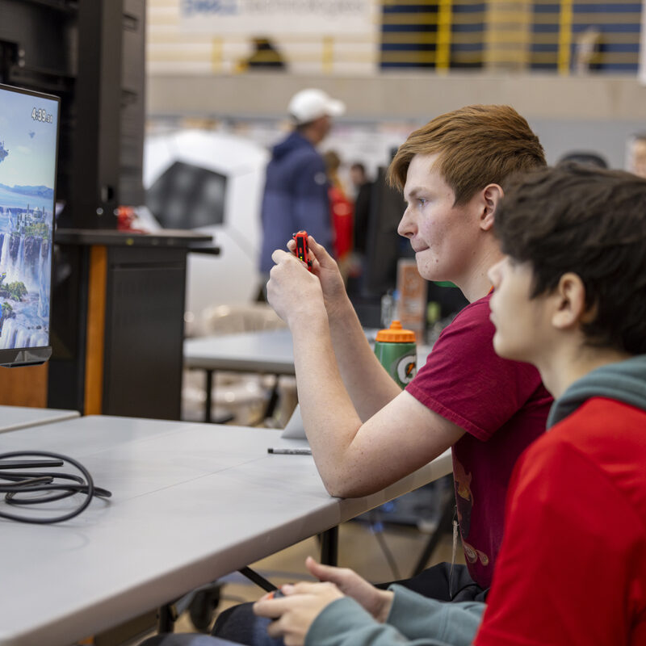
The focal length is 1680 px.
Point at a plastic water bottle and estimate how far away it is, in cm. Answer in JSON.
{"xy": [397, 353], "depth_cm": 265.4}
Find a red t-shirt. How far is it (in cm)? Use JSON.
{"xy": [487, 424], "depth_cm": 205.9}
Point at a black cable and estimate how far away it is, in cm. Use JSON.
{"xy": [29, 487], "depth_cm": 210.3}
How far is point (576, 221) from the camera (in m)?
1.71
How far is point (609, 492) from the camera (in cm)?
160.8
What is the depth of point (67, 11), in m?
3.53
